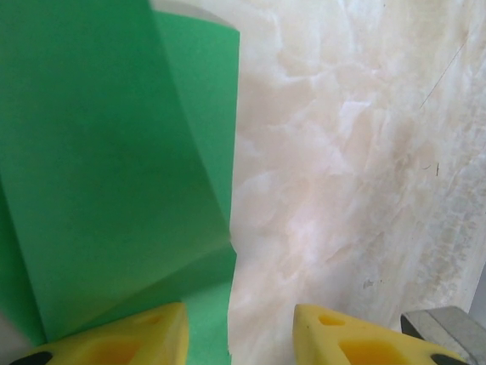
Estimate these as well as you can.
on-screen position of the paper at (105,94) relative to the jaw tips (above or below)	above
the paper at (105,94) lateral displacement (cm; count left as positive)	2.6
